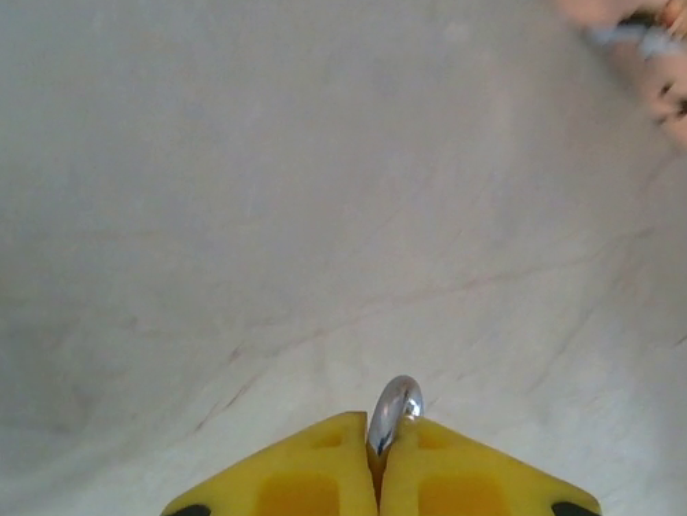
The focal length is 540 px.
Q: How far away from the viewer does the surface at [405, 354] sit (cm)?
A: Approximately 15.8 cm.
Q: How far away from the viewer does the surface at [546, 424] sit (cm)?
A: Approximately 18.9 cm.
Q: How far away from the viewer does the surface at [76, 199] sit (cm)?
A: Approximately 11.6 cm.
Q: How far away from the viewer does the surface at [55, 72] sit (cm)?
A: Approximately 11.2 cm.
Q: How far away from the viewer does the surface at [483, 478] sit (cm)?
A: Approximately 7.0 cm.
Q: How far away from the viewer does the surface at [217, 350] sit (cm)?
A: Approximately 13.2 cm.
